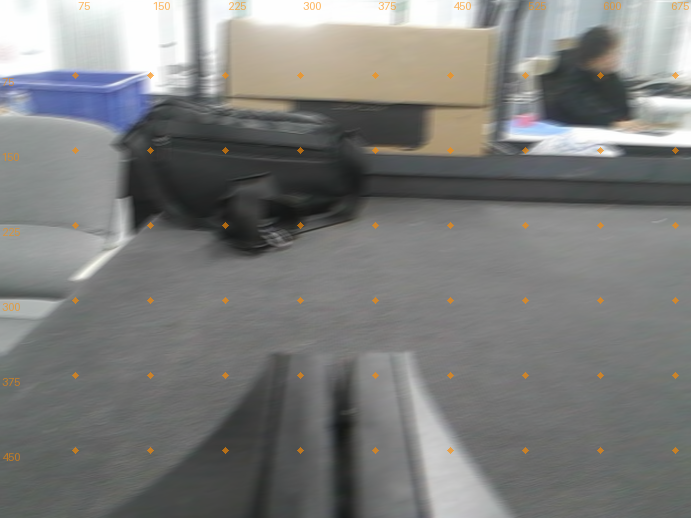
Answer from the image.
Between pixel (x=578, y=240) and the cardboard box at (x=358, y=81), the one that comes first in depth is pixel (x=578, y=240).
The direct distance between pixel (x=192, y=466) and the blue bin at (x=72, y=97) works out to 154.5 cm.
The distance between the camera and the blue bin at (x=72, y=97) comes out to 138.7 cm.
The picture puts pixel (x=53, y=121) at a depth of 114.8 cm.
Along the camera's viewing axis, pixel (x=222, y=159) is 77.0 cm out.
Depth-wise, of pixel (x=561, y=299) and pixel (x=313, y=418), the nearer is pixel (x=313, y=418).
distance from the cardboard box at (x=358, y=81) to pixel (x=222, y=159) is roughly 28.3 cm
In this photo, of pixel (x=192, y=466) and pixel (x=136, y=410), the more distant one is pixel (x=136, y=410).
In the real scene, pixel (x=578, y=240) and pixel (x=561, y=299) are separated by 21.9 cm, point to point.
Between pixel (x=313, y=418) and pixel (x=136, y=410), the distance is 33.6 cm.
